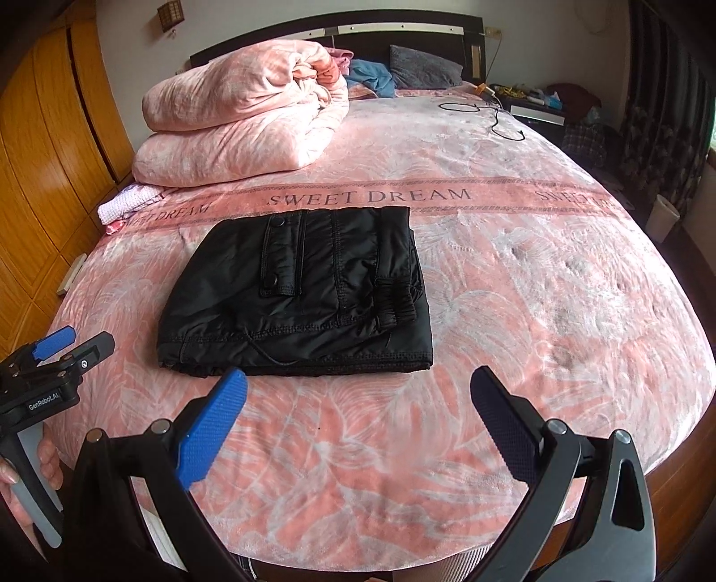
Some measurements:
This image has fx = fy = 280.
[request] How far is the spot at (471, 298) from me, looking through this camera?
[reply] Approximately 34.0 cm.
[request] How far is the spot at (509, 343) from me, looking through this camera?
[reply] Approximately 29.2 cm.
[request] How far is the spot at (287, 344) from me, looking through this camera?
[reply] Approximately 24.9 cm.
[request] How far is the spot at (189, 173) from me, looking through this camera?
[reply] Approximately 60.7 cm.
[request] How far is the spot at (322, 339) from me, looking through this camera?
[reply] Approximately 25.3 cm.
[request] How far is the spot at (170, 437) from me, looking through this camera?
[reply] Approximately 6.2 cm.
